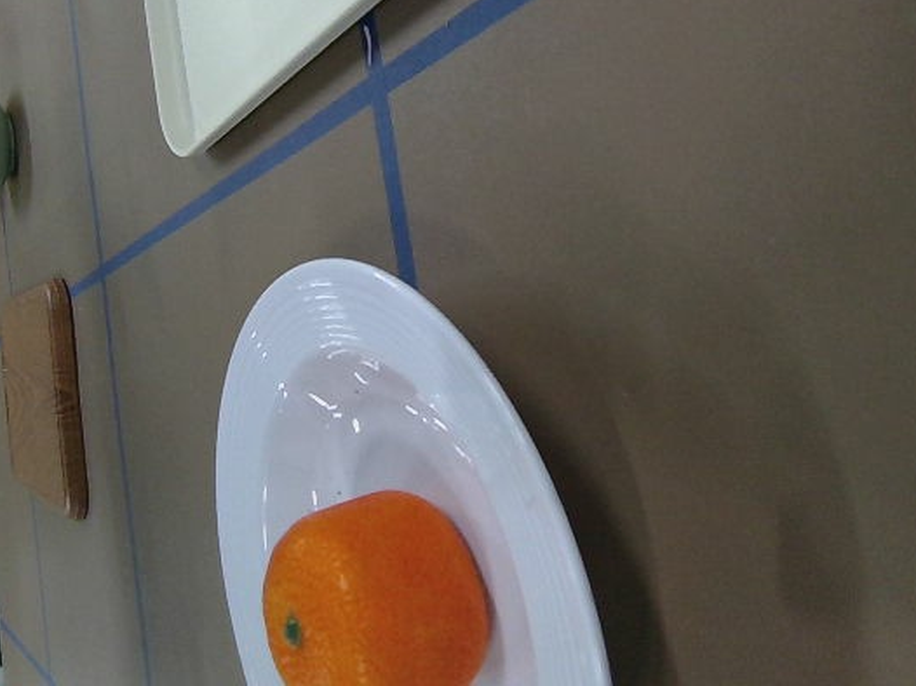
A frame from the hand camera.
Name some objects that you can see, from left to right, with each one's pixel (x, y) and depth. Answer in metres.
- brown wooden cutting board: [39, 363]; 0.752 m
- white plate: [343, 382]; 0.292 m
- orange fruit: [377, 589]; 0.225 m

